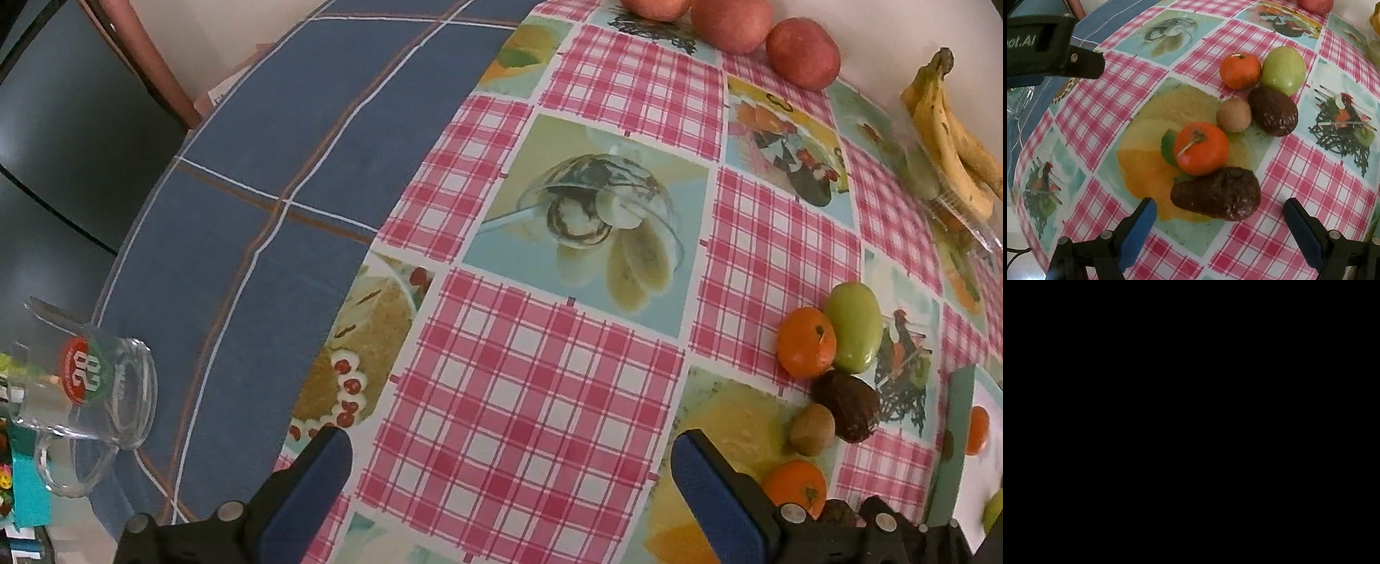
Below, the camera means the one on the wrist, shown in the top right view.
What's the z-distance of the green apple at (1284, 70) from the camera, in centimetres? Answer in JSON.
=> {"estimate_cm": 11}
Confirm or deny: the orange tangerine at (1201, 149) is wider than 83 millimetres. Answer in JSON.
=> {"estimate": false}
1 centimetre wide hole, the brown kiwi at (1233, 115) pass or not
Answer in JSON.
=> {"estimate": false}
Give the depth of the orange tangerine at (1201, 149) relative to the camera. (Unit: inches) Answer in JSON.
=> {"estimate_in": 4}
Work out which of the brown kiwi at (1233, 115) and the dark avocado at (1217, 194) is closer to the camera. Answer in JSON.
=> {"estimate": "dark avocado"}
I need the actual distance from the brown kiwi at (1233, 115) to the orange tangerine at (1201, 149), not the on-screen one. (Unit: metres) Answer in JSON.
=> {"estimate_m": 0.04}
